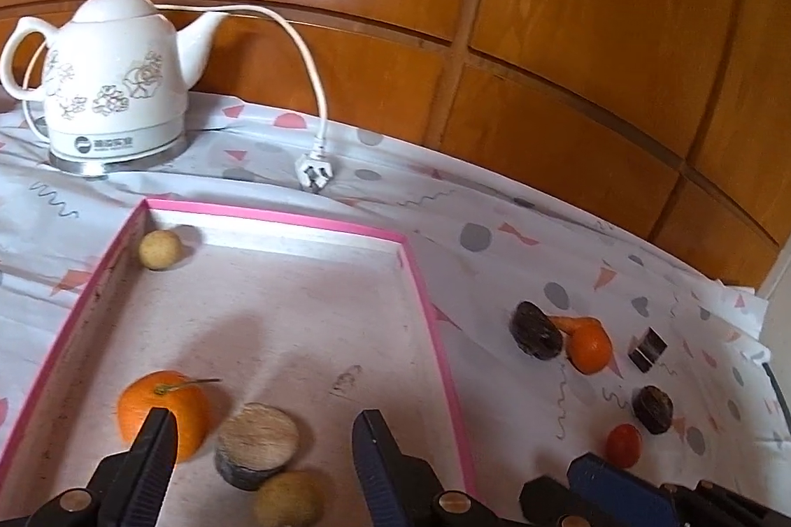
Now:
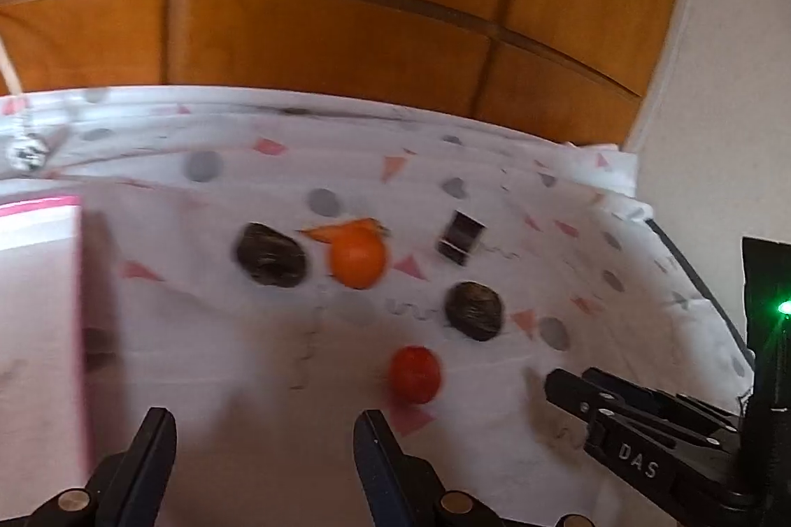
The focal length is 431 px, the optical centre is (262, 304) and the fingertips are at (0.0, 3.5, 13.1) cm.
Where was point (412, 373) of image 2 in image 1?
[623, 444]
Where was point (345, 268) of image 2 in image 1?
[583, 355]
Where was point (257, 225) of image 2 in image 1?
[530, 304]
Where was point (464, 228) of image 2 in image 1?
[653, 342]
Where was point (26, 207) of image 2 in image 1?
[349, 228]
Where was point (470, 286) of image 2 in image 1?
[654, 389]
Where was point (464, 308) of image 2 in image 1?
[652, 405]
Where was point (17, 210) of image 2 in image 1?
[339, 228]
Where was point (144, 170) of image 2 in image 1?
[427, 225]
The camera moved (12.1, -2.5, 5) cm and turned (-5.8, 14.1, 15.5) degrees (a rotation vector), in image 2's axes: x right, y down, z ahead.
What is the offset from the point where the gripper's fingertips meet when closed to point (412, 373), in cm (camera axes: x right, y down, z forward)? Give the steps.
Match in image 1: (623, 444)
Lens distortion: too large to triangulate
Depth by eye ≈ 20.1 cm
Right of the camera ≈ 7.4 cm
Down from the camera ≈ 3.4 cm
Offset = (right, down, depth) - fingertips = (7.4, 3.4, 20.1) - (0.0, 3.5, 13.1) = (7.4, -0.1, 7.0) cm
Is that point where the fingertips would close? no
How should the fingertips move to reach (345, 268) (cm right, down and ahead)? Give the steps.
Match in image 1: (583, 355)
Lens distortion: too large to triangulate
Depth by eye ≈ 25.6 cm
Right of the camera = (x - centre x) · depth / focal length = (345 - 262) · 25.6 / 431 = 4.9 cm
Down from the camera = (y - centre y) · depth / focal length = (268 - 304) · 25.6 / 431 = -2.1 cm
Offset = (right, down, depth) - fingertips = (4.9, -2.1, 25.6) - (0.0, 3.5, 13.1) = (4.9, -5.6, 12.5) cm
Is that point where the fingertips would close? no
